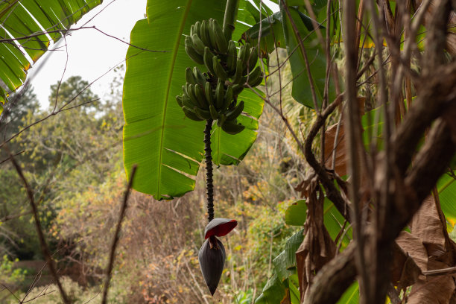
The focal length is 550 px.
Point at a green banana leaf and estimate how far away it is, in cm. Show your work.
Pixel: (299, 61)
Edge pixels: (292, 7), (317, 106)
Apparent size = sqrt((317 - 292)^2 + (106 - 7)^2) = 102 px
True size: about 50.5 cm
Distance from the camera = focal length * true size / apparent size = 550 * 50.5 / 102 = 272.3 cm
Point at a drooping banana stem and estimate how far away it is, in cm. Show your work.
Pixel: (209, 169)
Edge pixels: (208, 119), (210, 220)
Apparent size = sqrt((210 - 208)^2 + (220 - 119)^2) = 101 px
True size: about 39.6 cm
Distance from the camera = focal length * true size / apparent size = 550 * 39.6 / 101 = 215.6 cm
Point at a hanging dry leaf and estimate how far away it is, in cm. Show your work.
Pixel: (430, 229)
Edge pixels: (423, 201), (438, 260)
Apparent size = sqrt((438 - 423)^2 + (260 - 201)^2) = 61 px
True size: about 24.8 cm
Distance from the camera = focal length * true size / apparent size = 550 * 24.8 / 61 = 223.6 cm
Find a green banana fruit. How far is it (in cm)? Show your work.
Pixel: (220, 38)
Edge pixels: (214, 19), (224, 53)
Apparent size = sqrt((224 - 214)^2 + (53 - 19)^2) = 35 px
True size: about 15.4 cm
Distance from the camera = focal length * true size / apparent size = 550 * 15.4 / 35 = 242.0 cm
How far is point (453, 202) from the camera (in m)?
2.852
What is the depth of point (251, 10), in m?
3.293
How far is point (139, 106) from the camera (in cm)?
319.6
